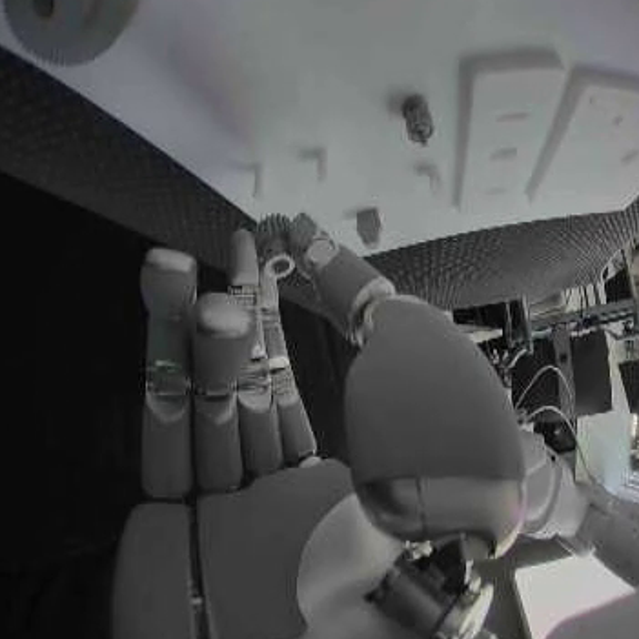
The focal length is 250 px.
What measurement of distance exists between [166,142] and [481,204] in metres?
0.23

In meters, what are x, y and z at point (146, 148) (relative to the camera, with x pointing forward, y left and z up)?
(0.111, 0.103, 0.082)

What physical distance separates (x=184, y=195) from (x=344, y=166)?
118 mm

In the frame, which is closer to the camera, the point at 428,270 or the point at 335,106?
the point at 335,106

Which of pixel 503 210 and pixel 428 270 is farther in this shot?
pixel 428 270

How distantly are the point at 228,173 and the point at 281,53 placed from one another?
7.7 cm

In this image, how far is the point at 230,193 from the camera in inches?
6.30

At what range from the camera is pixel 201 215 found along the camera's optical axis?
18.5cm

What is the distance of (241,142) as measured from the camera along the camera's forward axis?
0.12 metres

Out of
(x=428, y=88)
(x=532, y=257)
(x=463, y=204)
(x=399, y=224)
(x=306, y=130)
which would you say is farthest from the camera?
(x=532, y=257)

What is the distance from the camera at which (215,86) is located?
0.09 meters

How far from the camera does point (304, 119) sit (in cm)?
11.2

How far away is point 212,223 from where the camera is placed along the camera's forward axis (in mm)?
197

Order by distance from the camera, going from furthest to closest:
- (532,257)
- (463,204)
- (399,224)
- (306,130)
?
(532,257), (399,224), (463,204), (306,130)

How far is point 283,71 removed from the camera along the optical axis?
0.09 metres

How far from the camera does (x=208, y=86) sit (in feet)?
0.28

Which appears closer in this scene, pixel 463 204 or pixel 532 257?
pixel 463 204

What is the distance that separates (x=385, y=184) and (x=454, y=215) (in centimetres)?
8.2

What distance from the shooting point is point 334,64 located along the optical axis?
8.5 cm

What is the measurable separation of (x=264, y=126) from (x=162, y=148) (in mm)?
62

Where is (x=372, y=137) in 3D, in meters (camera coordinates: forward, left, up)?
(0.124, -0.030, 0.083)

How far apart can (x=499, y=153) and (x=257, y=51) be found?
0.14m

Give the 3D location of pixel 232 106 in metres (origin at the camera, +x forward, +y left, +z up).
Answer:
(0.099, 0.043, 0.084)
